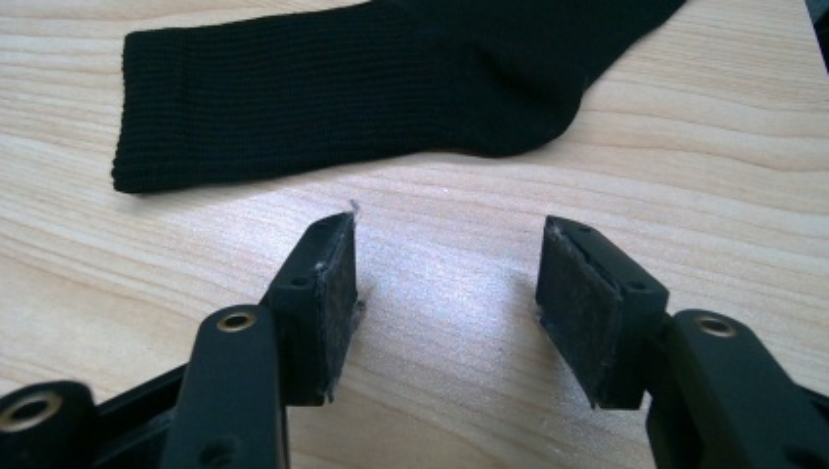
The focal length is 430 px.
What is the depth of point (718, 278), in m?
0.11
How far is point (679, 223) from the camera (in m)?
0.12
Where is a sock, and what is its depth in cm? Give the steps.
Pixel: (268, 96)
Endpoints: (124, 110), (612, 60)
Size in the image = √((612 - 124)² + (110 - 60)²) = 491 px
True size ≈ 16.3 cm
Depth = focal length · true size / size in the image = 430 · 16.3 / 491 = 14.3 cm
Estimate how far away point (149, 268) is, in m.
0.11
